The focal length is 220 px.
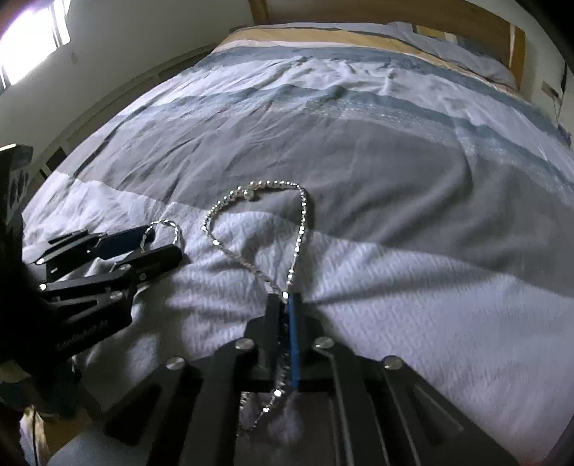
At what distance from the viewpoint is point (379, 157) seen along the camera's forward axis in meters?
0.169

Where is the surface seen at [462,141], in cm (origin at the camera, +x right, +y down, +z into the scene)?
(20.3, -10.8, 18.2)

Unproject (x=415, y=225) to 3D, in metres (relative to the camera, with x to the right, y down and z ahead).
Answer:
(0.082, -0.006, 0.126)

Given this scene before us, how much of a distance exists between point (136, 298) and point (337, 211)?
0.476 feet

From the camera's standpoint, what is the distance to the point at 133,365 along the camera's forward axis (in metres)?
0.094

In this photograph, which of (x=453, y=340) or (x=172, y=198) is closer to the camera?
(x=453, y=340)

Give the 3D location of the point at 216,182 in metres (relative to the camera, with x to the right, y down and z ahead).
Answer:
(-0.058, -0.043, 0.176)

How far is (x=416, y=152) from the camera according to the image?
17.1cm

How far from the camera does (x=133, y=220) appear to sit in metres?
0.169

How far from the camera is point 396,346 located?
0.292ft

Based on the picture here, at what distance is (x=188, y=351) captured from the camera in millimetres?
99

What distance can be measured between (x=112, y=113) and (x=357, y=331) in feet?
5.010

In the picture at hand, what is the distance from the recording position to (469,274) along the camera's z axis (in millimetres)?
100

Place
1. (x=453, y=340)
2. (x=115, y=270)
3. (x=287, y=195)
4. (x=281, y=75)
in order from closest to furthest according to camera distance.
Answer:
(x=453, y=340) < (x=115, y=270) < (x=287, y=195) < (x=281, y=75)

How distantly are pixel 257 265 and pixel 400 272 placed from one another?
0.081m

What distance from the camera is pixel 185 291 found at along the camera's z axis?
12.0 cm

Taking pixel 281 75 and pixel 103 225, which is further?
pixel 281 75

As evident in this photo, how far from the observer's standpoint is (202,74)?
0.561 meters

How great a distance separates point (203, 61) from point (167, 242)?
106.6cm

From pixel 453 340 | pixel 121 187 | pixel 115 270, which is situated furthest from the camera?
pixel 121 187

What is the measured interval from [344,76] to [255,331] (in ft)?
1.404

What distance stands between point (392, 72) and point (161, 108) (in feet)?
1.685

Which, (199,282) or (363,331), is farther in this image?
(199,282)
